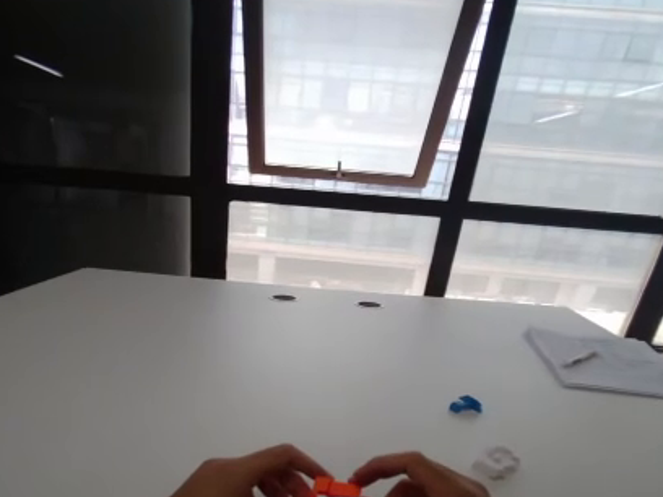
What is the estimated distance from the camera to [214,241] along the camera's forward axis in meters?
1.727

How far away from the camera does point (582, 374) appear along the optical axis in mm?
740

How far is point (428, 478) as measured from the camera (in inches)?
11.94

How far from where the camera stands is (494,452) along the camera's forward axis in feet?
1.535

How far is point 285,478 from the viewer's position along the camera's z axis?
348 mm

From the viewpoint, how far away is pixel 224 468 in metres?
0.312
